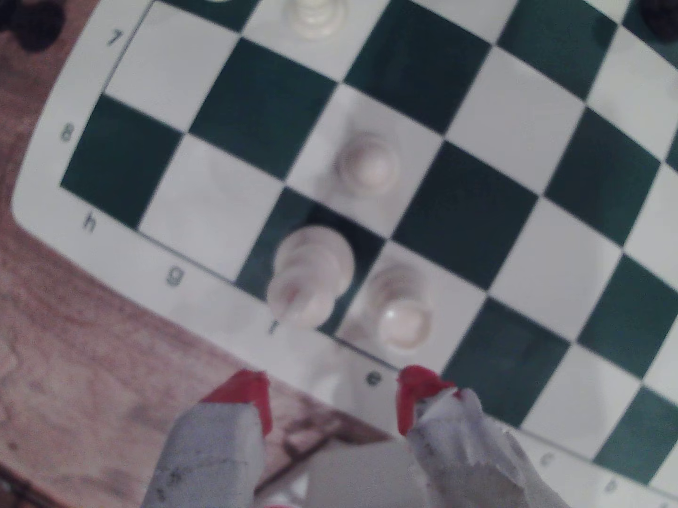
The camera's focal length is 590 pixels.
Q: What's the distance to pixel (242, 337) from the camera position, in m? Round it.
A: Roughly 0.19 m from the viewpoint.
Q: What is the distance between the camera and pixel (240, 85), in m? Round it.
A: Close to 0.18 m.
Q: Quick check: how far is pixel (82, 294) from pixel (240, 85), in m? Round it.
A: It comes to 0.09 m.
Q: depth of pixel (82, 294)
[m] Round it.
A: Looks like 0.19 m.
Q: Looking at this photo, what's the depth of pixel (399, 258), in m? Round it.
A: 0.18 m or so.
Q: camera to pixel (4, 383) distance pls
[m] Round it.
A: 0.20 m.
